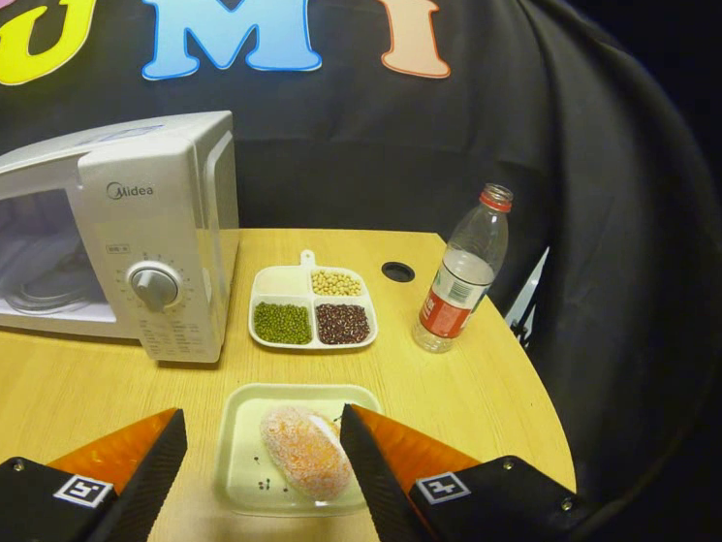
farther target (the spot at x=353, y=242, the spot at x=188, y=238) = the spot at x=353, y=242
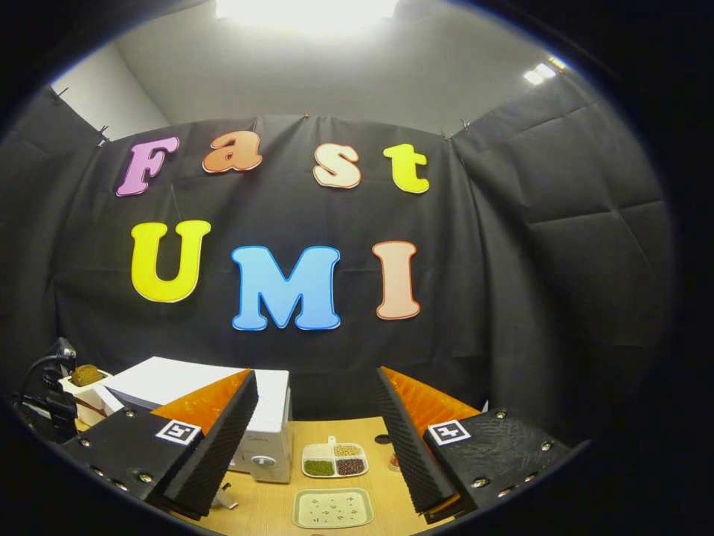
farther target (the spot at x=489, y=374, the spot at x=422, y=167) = the spot at x=422, y=167
